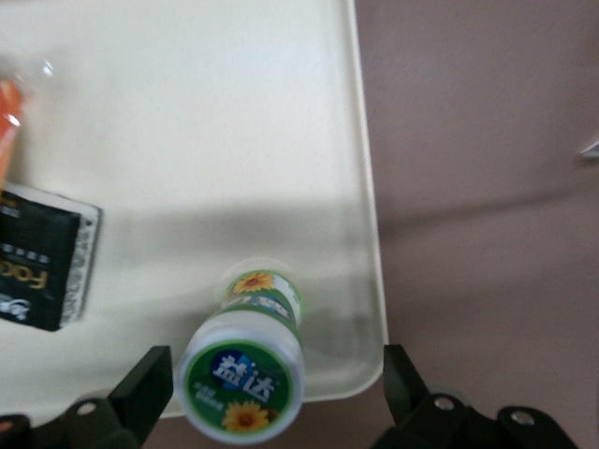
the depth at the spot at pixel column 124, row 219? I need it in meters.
about 0.220m
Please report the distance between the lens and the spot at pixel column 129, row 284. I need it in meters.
about 0.228m
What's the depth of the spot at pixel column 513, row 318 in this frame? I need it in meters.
about 0.231m
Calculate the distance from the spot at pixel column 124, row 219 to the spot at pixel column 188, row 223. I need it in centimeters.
about 4.0cm
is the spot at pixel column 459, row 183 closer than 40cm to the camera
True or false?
true
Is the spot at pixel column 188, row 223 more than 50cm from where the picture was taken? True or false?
false
